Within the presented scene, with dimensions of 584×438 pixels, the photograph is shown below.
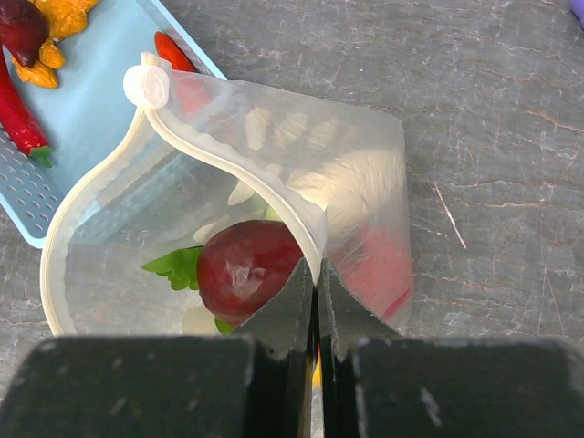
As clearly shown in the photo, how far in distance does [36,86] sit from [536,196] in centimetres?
53.3

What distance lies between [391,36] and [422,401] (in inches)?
17.17

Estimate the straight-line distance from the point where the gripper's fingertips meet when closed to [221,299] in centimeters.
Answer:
12.2

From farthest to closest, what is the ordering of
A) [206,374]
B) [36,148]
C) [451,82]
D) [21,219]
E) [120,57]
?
[120,57] → [36,148] → [451,82] → [21,219] → [206,374]

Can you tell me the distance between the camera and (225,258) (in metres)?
0.25

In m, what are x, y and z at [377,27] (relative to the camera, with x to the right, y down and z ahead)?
(0.090, -0.201, 0.408)

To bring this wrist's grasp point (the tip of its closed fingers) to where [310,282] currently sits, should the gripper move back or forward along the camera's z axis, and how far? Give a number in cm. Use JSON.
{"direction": "back", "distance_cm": 3.1}

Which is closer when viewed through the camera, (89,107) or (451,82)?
(451,82)

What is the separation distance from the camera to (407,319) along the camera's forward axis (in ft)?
1.16

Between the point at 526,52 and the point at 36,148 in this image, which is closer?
the point at 526,52

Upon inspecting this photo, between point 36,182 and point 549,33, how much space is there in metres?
0.53

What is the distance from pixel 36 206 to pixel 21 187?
22 mm

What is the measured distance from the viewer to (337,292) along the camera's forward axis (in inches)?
4.19

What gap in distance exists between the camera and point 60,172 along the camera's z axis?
428mm

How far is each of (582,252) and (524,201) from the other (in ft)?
0.23

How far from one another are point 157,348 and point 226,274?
8.61 inches

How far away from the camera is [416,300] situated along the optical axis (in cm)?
36.0

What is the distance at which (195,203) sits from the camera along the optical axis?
25.0cm

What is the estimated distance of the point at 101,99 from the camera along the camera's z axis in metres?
0.44

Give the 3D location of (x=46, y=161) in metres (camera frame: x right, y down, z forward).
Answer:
(-0.250, -0.058, 0.421)

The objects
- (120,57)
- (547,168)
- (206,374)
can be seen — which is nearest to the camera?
(206,374)

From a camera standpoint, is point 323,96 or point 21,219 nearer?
point 21,219

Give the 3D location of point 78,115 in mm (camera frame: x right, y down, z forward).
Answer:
(-227, -111, 437)

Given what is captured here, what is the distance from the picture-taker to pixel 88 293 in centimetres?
22.4

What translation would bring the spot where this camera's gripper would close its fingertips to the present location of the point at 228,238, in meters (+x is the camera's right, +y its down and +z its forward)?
(-0.050, -0.005, 0.110)

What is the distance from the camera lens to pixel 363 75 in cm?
40.2

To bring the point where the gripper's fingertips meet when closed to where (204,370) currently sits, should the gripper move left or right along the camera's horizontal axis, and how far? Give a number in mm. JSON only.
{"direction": "left", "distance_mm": 16}
